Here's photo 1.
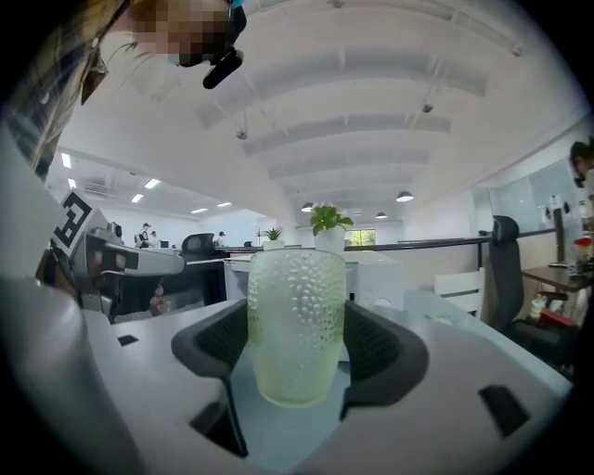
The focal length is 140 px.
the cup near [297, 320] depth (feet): 0.2
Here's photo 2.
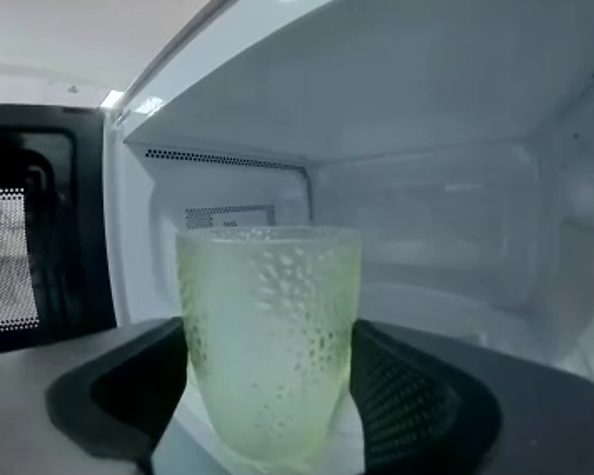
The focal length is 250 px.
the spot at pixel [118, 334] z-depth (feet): 0.2
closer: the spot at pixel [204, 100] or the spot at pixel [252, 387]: spot at pixel [252, 387]
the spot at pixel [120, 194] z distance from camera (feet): 0.5
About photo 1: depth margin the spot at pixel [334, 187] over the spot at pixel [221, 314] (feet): 15.7
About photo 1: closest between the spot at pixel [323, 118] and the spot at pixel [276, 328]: spot at pixel [276, 328]
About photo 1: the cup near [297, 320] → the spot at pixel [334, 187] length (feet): 17.2
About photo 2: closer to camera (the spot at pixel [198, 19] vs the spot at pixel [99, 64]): spot at pixel [198, 19]
